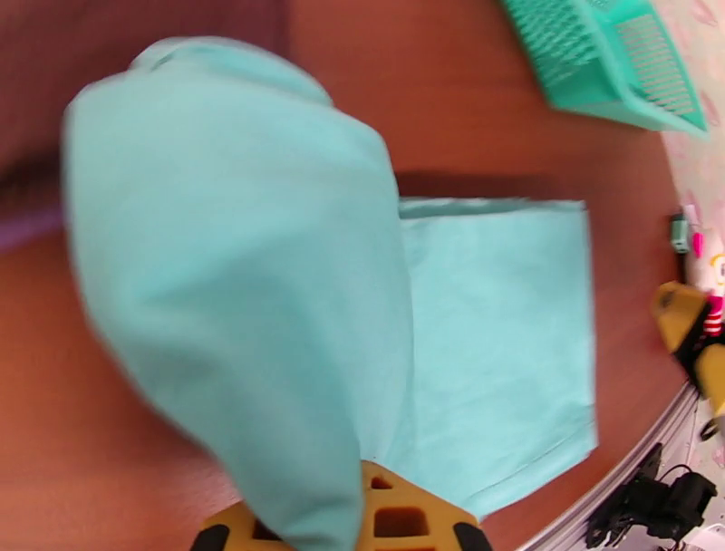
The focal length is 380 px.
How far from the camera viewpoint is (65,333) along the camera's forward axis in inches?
7.04

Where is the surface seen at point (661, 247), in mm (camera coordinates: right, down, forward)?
(411, -50, 359)

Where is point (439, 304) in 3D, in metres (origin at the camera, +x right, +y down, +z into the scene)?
(0.051, 0.010, 0.206)

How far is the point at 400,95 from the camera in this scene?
243 mm

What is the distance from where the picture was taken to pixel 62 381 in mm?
177

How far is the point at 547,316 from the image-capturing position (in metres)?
0.271

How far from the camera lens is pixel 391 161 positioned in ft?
0.790

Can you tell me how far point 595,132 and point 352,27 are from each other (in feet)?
0.912

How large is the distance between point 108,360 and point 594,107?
1.392 ft

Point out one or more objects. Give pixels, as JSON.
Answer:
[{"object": "cloth", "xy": [272, 272]}]

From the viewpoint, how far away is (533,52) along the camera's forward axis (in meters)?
0.274

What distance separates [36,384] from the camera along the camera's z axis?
0.170 metres

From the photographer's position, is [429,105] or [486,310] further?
[429,105]

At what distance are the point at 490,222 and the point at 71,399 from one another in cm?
28.2

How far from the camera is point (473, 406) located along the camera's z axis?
0.220 meters

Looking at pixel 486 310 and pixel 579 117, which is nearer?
pixel 486 310

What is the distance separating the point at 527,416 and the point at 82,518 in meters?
0.338

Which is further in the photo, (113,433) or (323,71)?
(323,71)
